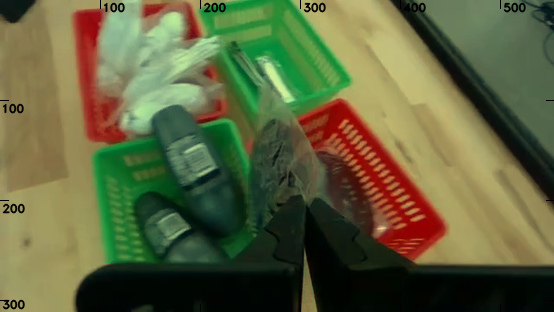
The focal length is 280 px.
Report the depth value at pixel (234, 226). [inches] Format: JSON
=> {"estimate_in": 9.1}
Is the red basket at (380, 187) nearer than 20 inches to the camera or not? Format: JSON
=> {"estimate": true}
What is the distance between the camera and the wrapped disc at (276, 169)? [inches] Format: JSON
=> {"estimate_in": 4.8}
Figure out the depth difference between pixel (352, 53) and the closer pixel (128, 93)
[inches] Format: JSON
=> {"estimate_in": 6.4}
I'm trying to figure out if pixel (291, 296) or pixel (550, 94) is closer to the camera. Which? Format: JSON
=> {"estimate": "pixel (291, 296)"}
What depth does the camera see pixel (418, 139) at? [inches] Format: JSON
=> {"estimate_in": 13.6}
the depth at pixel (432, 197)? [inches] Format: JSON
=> {"estimate_in": 12.3}
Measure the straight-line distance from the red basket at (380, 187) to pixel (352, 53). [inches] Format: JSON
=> {"estimate_in": 8.4}
